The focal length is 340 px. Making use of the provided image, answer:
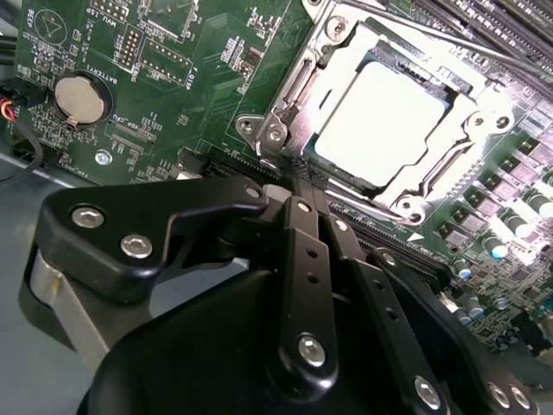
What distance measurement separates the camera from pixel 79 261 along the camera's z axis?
67mm

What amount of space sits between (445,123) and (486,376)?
3.81 inches

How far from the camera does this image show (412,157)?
148 mm

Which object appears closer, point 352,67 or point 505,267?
point 352,67

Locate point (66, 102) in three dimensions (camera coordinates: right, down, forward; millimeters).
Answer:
(-87, -43, 142)

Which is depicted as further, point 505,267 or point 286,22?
point 505,267

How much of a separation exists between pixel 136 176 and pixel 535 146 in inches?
7.04

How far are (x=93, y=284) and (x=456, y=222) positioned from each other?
16.2 centimetres

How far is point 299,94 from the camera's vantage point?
13.7 centimetres

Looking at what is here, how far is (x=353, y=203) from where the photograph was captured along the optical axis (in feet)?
0.540

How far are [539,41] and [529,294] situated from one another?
0.451 feet

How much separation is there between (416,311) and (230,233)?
5.9 centimetres

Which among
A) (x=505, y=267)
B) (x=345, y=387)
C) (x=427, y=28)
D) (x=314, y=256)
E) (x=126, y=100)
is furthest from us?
(x=505, y=267)

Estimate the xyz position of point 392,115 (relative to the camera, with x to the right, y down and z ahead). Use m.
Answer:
(0.047, -0.036, 0.137)

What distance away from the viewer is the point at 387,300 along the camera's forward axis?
87 mm

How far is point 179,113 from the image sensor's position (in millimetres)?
148

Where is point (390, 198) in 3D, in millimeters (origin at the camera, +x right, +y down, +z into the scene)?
(54, -3, 158)

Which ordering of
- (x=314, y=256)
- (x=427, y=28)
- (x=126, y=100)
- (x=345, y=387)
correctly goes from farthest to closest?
(x=126, y=100), (x=427, y=28), (x=314, y=256), (x=345, y=387)

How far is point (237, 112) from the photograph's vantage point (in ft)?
0.483

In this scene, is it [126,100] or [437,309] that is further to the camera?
[126,100]

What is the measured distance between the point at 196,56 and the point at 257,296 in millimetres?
102

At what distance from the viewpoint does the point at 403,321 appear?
0.082m

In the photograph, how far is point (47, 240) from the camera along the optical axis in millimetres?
69
